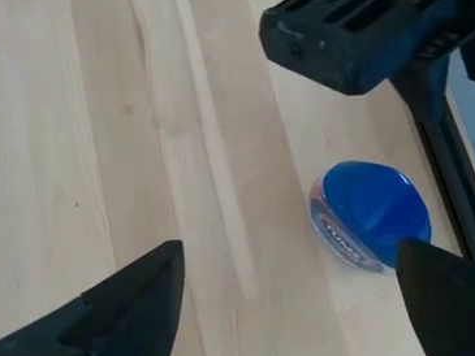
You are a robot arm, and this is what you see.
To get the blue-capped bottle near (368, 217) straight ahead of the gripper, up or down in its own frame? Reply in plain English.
Go down.
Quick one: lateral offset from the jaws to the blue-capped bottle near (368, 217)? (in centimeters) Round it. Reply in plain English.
I'd say 5 centimetres to the right.
